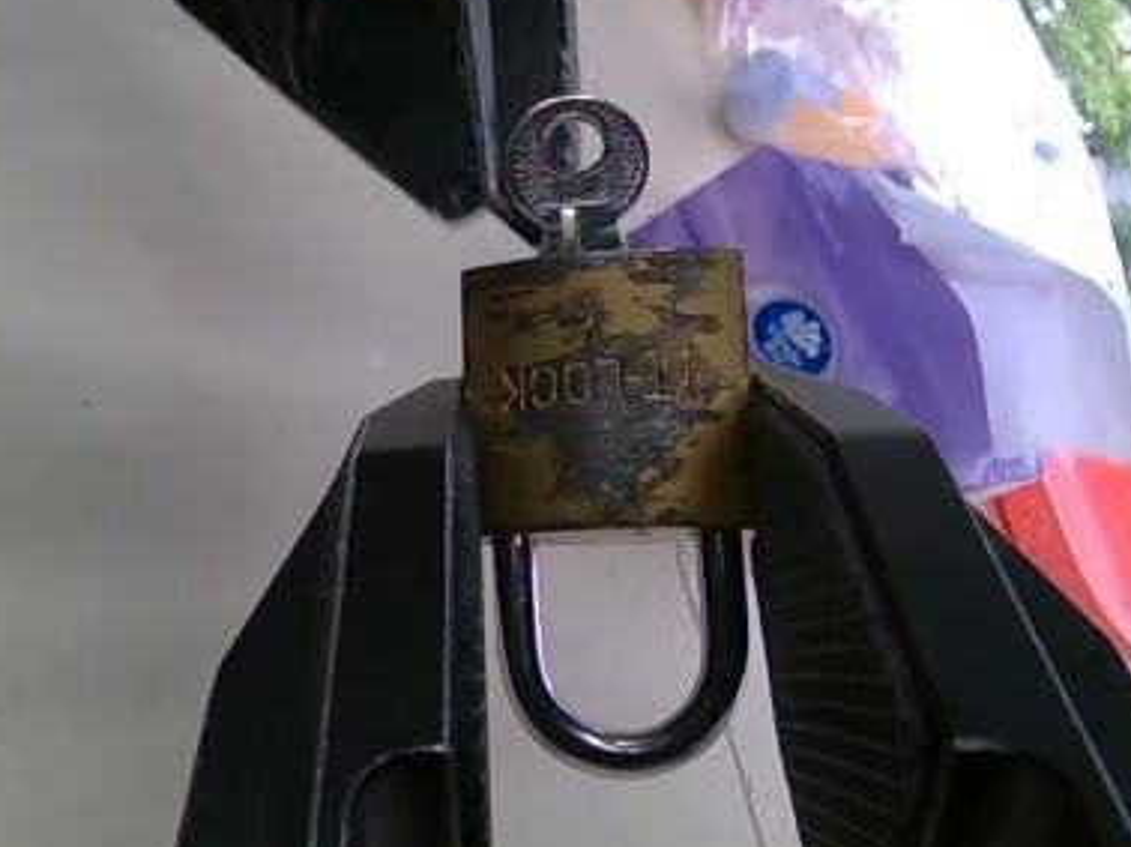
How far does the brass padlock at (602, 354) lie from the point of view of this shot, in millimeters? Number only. 95
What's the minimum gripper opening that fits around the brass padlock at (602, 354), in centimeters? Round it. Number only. 2
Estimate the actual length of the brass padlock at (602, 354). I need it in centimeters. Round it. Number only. 6
